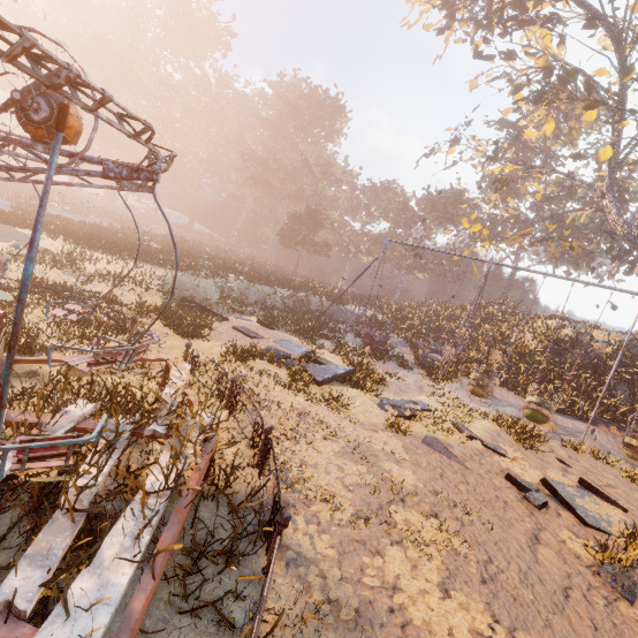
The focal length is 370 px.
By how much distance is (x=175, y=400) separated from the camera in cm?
530

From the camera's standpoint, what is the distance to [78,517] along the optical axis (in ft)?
10.4

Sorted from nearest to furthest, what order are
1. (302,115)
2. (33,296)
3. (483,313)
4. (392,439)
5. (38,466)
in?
(38,466), (392,439), (33,296), (483,313), (302,115)

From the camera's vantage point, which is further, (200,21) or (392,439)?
(200,21)

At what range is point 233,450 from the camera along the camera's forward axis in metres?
6.14

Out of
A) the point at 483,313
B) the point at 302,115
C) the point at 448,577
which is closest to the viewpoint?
the point at 448,577

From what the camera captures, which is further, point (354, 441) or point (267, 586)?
point (354, 441)

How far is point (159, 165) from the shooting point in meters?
3.51

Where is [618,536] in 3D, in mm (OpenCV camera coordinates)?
(6053, 4386, 7079)

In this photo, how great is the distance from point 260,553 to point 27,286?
3738 mm

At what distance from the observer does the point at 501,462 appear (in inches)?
380

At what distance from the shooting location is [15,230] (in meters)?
18.7

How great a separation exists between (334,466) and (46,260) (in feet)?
51.4

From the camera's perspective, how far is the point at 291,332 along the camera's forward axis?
17642mm

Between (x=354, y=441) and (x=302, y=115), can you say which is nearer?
(x=354, y=441)

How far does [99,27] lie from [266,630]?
229 ft

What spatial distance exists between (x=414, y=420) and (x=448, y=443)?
4.25 feet

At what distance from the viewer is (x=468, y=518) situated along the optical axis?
19.8 feet

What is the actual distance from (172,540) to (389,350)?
19179 mm

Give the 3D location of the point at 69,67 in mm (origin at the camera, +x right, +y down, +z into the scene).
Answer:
(-1406, -1417, 2187)

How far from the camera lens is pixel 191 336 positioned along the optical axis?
1192cm

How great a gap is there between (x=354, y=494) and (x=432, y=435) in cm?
514

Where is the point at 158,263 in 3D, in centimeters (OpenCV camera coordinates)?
(-878, -301, 2064)
